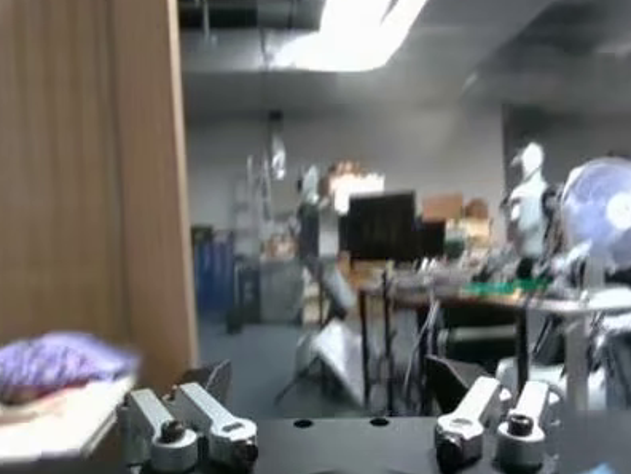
Operator: What distance separates the spot at pixel column 332, row 142 from the camera, in m?
Robot: About 7.58 metres.
Operator: I need to know which is nearer the camera, the spot at pixel column 427, row 91 or the spot at pixel column 381, row 10.
Robot: The spot at pixel column 381, row 10.
Operator: If I'm looking through this camera, how far away is the spot at pixel column 271, row 315, in m?
Robot: About 6.27 metres.
Operator: Distance of the spot at pixel column 59, row 104 relative to the spot at pixel column 381, row 10, in m?
Robot: About 5.02 metres.
